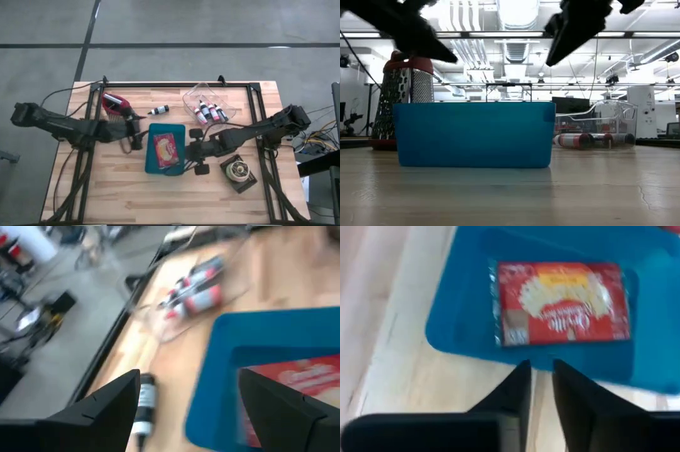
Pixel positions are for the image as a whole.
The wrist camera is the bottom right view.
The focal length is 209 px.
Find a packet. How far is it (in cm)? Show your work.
Pixel: (559, 302)
Opposite edges: (499, 304), (625, 297)
Apparent size = sqrt((625 - 499)**2 + (304 - 297)**2) = 126 px
Actual size ~ 16.0 cm
Depth = focal length * actual size / apparent size = 209 * 16.0 / 126 = 26.5 cm
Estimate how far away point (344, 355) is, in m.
0.209
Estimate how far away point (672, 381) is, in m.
0.216
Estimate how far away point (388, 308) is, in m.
0.226
